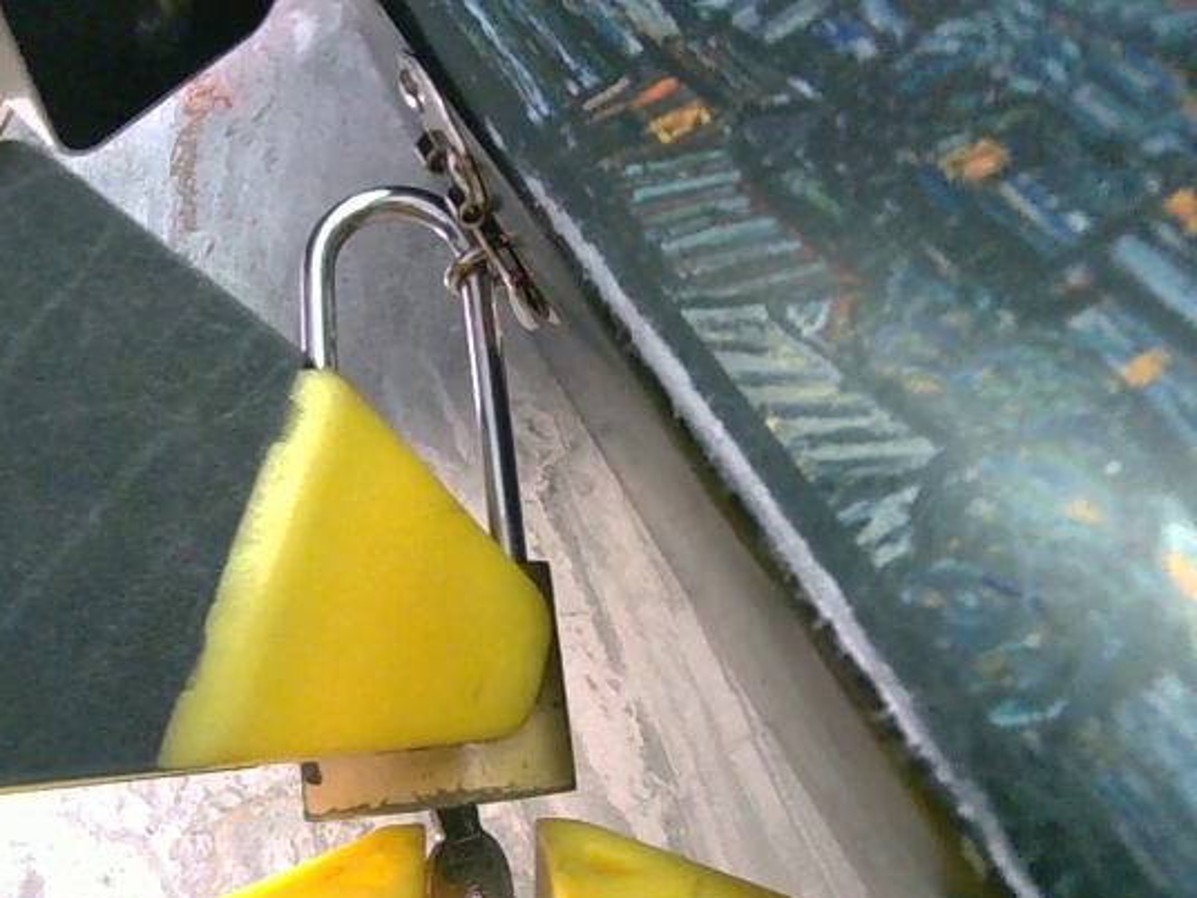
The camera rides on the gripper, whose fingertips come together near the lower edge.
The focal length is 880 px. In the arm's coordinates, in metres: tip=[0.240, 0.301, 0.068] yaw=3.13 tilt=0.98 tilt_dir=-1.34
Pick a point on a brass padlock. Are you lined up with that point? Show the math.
Brass padlock: at (436, 774)
Going straight down, the gripper lands at: (499, 868)
Gap right in the picture ~ -0.003 m
Gap up in the picture ~ 0.008 m
Picture right, in the arm's axes = (cos(yaw), sin(yaw)) = (cos(3.13), sin(3.13)) = (-1.000, 0.012)
Picture up, in the arm's axes = (-sin(yaw), cos(yaw)) = (-0.012, -1.000)
Move = gap right * picture right + gap up * picture up = -0.003 * (-1.000, 0.012) + 0.008 * (-0.012, -1.000) = (0.003, -0.008) m
New position = tip + move = (0.240, 0.301) + (0.003, -0.008) = (0.243, 0.293) m
Distance to move = sqrt(0.003**2 + (-0.008)**2) = 0.009 m
Lined up (within 0.02 m)? 0.009 < 0.02, so yes
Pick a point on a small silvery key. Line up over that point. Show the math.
Small silvery key: at (467, 894)
Going straight down, the gripper lands at: (499, 868)
Gap right in the picture ~ -0.004 m
Gap up in the picture ~ -0.003 m
Picture right, in the arm's axes = (cos(yaw), sin(yaw)) = (cos(3.13), sin(3.13)) = (-1.000, 0.012)
Picture up, in the arm's axes = (-sin(yaw), cos(yaw)) = (-0.012, -1.000)
Move = gap right * picture right + gap up * picture up = -0.004 * (-1.000, 0.012) + (-0.003) * (-0.012, -1.000) = (0.004, 0.003) m
New position = tip + move = (0.240, 0.301) + (0.004, 0.003) = (0.244, 0.304) m
Distance to move = sqrt(0.004**2 + 0.003**2) = 0.005 m
Lined up before the move (within 0.02 m)? 0.005 < 0.02, so yes
